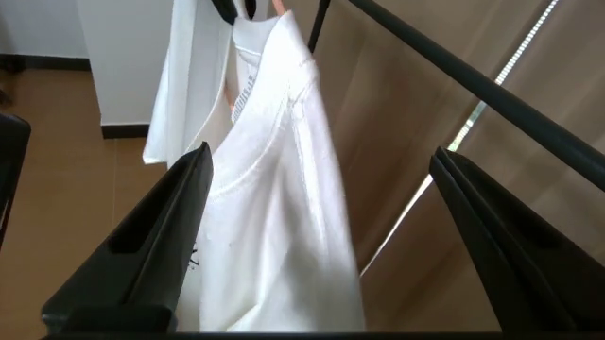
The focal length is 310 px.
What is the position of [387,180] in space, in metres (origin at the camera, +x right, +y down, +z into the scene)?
(0.249, 0.027, 0.914)

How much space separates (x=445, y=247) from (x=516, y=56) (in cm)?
47.2

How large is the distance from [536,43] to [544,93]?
85mm

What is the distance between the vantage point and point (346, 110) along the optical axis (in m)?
1.04

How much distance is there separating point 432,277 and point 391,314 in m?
0.24

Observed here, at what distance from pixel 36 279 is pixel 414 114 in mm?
1417

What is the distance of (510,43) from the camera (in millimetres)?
552

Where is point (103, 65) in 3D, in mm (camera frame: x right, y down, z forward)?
(-976, -519, 1455)

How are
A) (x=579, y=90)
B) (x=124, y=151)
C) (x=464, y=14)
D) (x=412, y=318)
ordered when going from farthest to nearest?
(x=124, y=151), (x=412, y=318), (x=464, y=14), (x=579, y=90)

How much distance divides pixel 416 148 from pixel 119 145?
1.66m

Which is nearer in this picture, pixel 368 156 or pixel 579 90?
pixel 579 90

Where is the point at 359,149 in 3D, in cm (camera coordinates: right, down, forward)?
(18.3, -7.3, 99.9)

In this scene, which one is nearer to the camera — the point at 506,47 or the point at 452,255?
the point at 506,47

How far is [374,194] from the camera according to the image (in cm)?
97.4

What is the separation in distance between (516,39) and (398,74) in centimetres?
29.2

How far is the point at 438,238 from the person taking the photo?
77.5 centimetres

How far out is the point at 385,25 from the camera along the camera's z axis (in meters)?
0.63

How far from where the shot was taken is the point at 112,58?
1.45m

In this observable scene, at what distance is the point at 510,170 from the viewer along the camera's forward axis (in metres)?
0.58

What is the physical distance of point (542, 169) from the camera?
20.46 inches

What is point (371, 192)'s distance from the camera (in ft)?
3.24

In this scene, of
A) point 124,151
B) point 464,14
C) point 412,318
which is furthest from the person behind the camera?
point 124,151

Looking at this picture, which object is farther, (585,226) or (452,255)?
(452,255)
